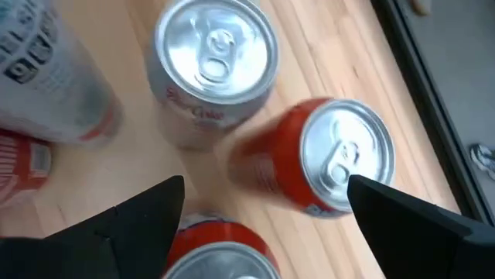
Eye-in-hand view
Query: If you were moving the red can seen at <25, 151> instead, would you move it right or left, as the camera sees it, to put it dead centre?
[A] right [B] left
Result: [A]
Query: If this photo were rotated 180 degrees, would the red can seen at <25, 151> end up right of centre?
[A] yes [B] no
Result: [A]
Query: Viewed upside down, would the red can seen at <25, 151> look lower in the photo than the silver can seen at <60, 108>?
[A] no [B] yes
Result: [A]
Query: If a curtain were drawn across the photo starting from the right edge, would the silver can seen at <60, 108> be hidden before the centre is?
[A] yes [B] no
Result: [B]
